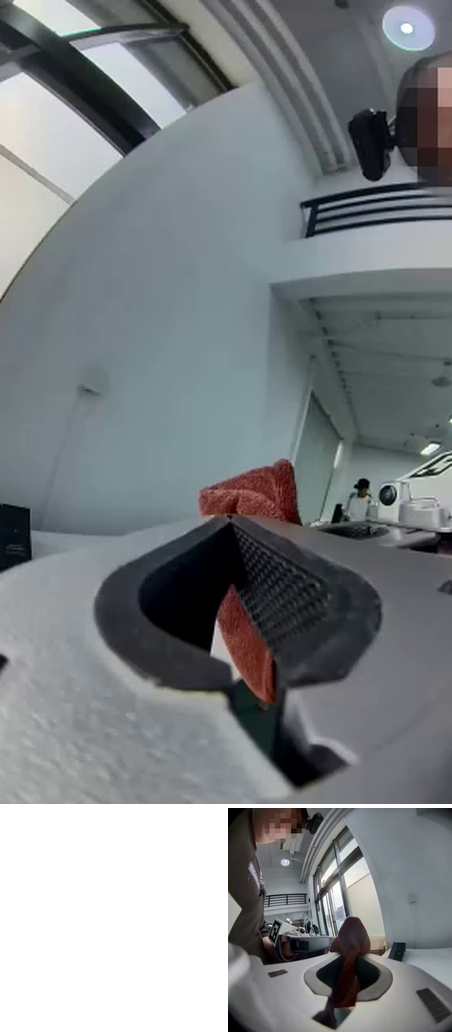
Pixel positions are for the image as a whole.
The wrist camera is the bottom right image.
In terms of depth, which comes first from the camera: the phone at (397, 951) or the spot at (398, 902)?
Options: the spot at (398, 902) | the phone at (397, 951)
the phone at (397, 951)

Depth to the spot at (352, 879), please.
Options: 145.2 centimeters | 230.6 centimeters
145.2 centimeters

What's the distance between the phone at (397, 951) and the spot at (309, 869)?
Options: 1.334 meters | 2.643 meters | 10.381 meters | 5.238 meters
5.238 meters

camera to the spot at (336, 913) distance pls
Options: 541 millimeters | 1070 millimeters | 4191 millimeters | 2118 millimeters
2118 millimeters

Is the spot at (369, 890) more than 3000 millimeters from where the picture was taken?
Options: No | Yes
No

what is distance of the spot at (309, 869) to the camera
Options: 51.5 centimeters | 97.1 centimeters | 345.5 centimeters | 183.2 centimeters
345.5 centimeters

